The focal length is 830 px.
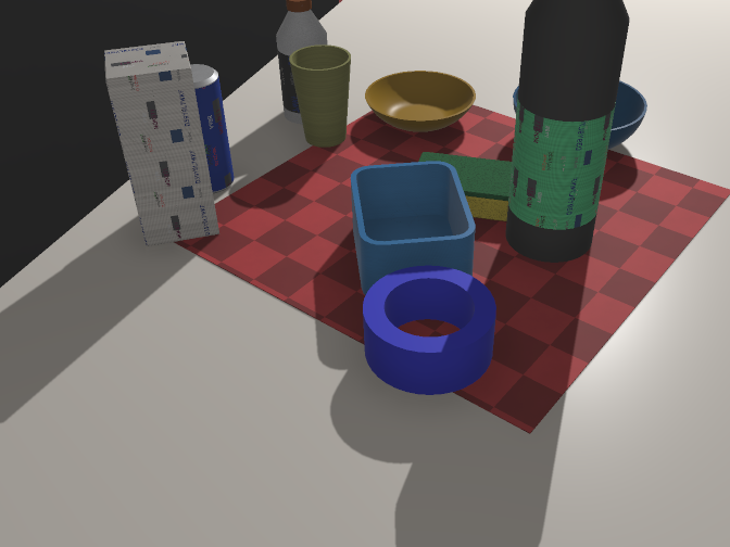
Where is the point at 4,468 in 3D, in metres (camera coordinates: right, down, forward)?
(-0.273, 0.148, 0.641)

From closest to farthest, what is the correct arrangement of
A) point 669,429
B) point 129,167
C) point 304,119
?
point 669,429, point 129,167, point 304,119

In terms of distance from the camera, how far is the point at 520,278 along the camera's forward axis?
0.797 metres

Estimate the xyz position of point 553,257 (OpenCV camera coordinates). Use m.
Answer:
(0.185, -0.016, 0.811)

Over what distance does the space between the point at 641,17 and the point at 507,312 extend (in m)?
0.763

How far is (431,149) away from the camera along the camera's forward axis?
995 mm

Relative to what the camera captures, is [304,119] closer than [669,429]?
No

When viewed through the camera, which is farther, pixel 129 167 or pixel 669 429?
pixel 129 167

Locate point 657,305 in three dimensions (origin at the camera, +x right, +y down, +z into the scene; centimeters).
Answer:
(27.1, 3.0, 76.1)

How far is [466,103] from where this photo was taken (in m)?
1.039

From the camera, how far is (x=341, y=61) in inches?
38.81

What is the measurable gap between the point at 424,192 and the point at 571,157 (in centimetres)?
17.6

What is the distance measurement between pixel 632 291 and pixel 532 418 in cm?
19.5

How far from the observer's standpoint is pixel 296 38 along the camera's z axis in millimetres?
989

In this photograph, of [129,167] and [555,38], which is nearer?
[555,38]

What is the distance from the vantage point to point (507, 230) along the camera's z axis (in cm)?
83.8

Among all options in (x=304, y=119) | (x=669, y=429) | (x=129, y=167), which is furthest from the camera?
(x=304, y=119)

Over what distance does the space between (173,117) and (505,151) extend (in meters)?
0.403

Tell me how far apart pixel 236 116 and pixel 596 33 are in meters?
0.539

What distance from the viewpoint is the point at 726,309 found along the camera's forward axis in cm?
75.3

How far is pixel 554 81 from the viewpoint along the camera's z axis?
0.702 metres

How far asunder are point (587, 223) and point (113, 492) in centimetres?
48.5

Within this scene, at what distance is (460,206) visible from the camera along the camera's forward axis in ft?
2.612
